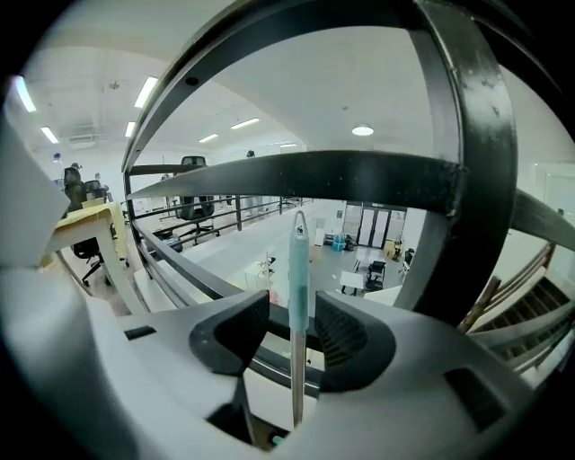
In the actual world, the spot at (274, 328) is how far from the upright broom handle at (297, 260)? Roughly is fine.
Around 13 centimeters.

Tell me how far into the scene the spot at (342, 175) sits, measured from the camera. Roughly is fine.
Around 7 centimeters.

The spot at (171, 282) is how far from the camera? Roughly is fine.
Around 41 centimeters.

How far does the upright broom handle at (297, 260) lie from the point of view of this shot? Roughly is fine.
Around 9 centimeters.

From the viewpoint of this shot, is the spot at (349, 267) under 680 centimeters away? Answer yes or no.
Yes.

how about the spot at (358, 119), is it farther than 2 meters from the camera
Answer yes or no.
Yes.

